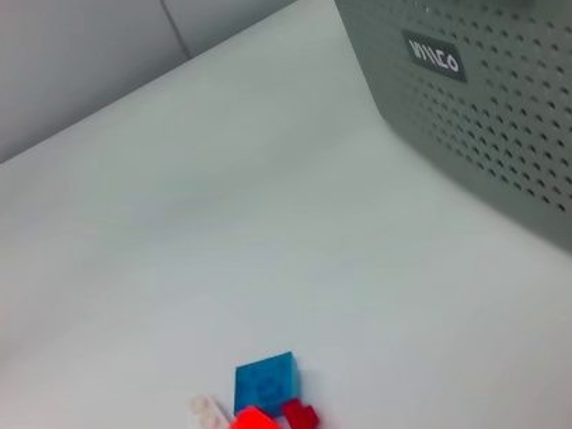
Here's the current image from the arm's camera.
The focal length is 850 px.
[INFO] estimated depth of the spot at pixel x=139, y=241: 60.3 cm
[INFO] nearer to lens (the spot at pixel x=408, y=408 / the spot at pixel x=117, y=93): The spot at pixel x=408, y=408
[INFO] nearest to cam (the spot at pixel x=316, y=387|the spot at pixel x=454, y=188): The spot at pixel x=316, y=387
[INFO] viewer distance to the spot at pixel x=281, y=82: 71.8 cm
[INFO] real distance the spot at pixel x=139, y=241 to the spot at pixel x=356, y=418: 25.5 cm
